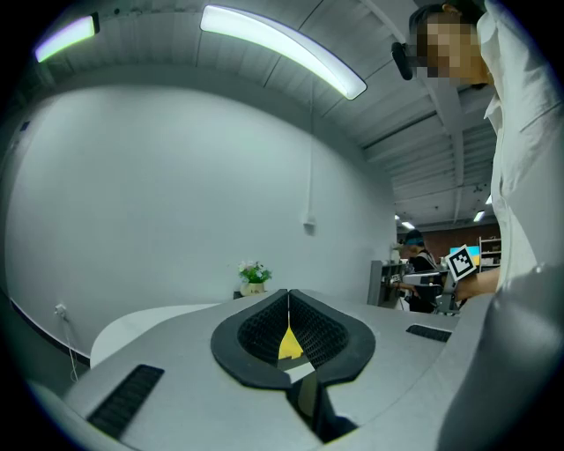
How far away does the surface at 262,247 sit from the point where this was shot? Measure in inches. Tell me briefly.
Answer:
The range from the camera to the surface at 262,247 is 31.8 in.
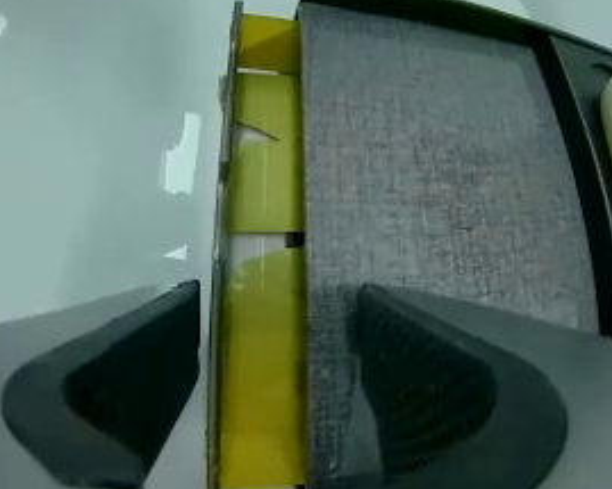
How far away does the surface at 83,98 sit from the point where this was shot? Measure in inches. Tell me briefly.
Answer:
The range from the camera to the surface at 83,98 is 6.1 in.
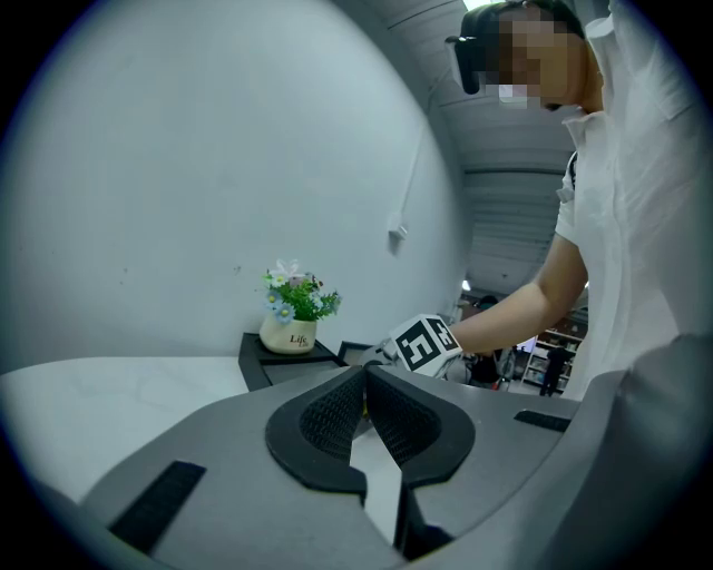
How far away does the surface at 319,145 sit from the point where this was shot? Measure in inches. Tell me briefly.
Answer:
The range from the camera to the surface at 319,145 is 15.6 in.
